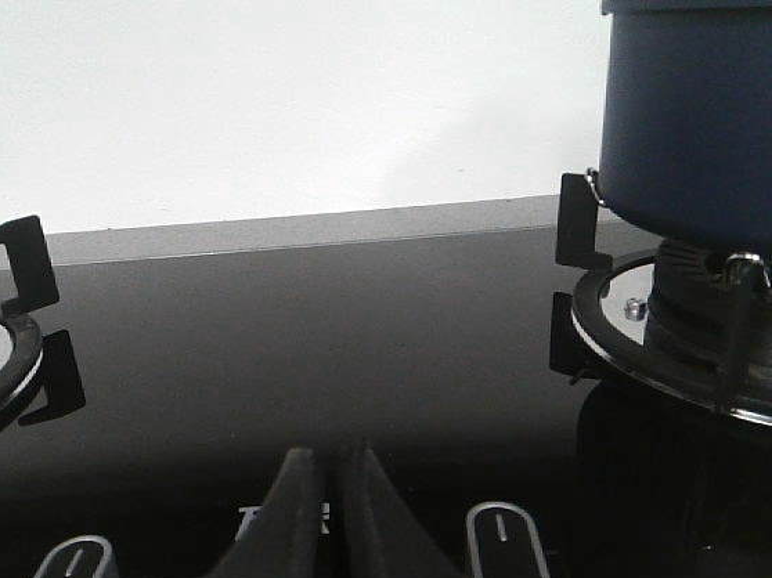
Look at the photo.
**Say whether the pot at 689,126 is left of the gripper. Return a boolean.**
False

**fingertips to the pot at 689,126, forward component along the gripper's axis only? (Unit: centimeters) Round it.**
About 14 centimeters

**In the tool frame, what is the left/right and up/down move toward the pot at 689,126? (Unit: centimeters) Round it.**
Right 13 centimeters / up 5 centimeters

